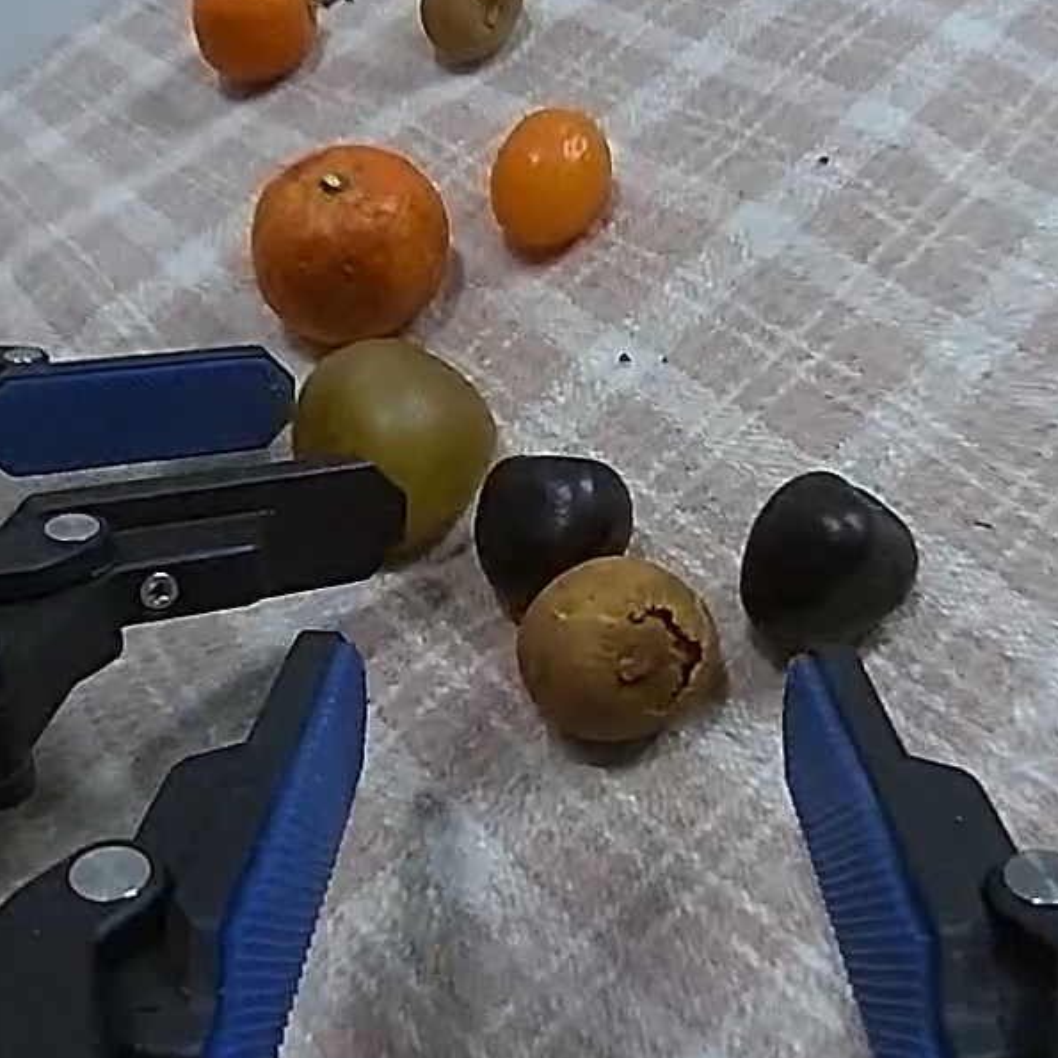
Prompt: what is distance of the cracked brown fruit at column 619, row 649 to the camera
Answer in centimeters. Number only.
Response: 13.8

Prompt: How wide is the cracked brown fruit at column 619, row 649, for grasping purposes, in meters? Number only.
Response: 0.026

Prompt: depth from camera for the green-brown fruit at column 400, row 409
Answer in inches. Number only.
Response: 6.5

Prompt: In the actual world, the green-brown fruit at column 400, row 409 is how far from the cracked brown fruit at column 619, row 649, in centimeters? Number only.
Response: 5.2

